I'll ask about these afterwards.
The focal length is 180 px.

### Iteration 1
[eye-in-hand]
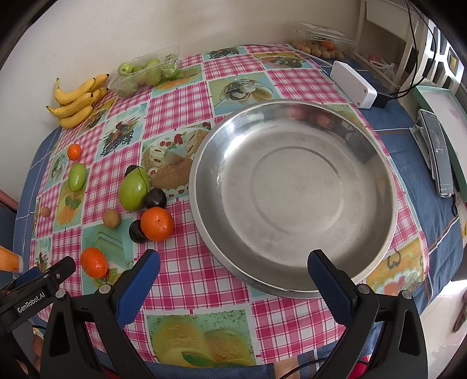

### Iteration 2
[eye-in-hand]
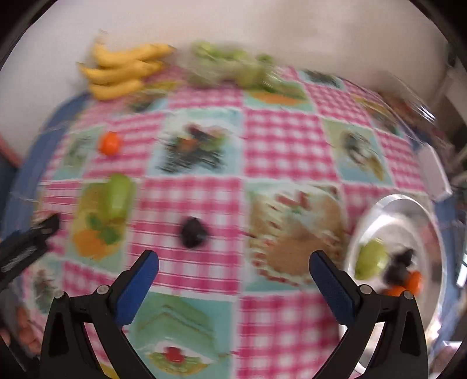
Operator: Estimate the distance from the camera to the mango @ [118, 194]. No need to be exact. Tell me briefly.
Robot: 165mm.
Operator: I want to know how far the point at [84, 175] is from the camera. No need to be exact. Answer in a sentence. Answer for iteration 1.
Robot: The point at [84, 175] sits about 242mm away.
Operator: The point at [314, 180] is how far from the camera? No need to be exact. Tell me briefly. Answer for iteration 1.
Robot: 195mm.
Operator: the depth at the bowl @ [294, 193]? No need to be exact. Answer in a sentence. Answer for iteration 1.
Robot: The bowl @ [294, 193] sits about 192mm away.
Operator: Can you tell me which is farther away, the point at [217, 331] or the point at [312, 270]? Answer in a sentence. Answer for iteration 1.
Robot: The point at [217, 331] is more distant.
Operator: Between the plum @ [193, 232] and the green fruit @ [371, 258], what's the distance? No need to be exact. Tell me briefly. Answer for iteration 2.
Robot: Just about 174mm.
